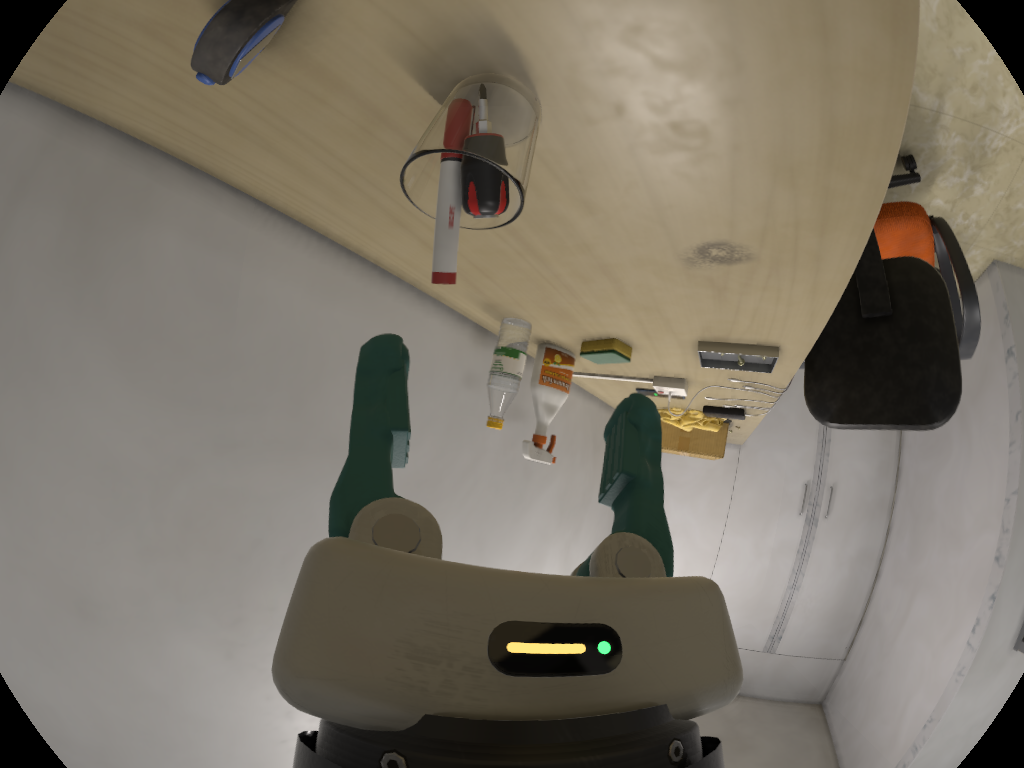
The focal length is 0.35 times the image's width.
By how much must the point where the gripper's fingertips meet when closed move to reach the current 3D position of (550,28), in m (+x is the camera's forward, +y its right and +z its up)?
(0.010, 0.022, 0.211)

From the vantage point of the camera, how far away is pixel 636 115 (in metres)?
0.187

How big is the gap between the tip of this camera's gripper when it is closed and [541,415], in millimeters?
676

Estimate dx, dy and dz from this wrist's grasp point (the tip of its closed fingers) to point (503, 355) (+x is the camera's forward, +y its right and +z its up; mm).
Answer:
(541, -17, 55)

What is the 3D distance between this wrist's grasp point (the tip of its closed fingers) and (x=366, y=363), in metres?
0.051

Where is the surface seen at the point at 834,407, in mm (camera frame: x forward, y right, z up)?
(482, 621, -45)

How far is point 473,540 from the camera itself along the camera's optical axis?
826 millimetres

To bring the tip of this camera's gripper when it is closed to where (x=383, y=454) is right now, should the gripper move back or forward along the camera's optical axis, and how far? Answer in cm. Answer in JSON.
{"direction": "back", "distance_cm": 4.6}

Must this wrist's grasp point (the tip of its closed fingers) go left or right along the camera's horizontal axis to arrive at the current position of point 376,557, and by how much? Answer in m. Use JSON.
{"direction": "left", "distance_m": 0.019}

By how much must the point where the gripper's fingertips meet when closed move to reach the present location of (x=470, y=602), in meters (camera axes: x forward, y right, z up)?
(-0.083, -0.006, -0.027)

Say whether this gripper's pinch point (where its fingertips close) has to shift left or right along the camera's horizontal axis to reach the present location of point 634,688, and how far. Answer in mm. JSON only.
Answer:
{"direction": "right", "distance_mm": 16}

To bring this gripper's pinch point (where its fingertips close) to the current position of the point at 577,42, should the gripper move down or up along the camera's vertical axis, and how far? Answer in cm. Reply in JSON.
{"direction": "up", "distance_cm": 20.6}

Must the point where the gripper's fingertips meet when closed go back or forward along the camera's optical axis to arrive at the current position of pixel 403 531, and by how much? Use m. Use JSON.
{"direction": "back", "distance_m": 0.062}

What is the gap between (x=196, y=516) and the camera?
12.63 inches

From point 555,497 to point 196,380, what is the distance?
1092mm

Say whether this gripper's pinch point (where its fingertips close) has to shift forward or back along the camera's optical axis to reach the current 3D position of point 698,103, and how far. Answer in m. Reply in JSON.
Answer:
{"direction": "forward", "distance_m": 0.035}

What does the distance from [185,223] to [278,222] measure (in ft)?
0.465

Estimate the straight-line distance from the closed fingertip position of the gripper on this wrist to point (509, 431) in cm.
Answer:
79.9

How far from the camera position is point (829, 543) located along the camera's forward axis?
149.2 centimetres

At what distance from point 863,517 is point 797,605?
0.734 metres
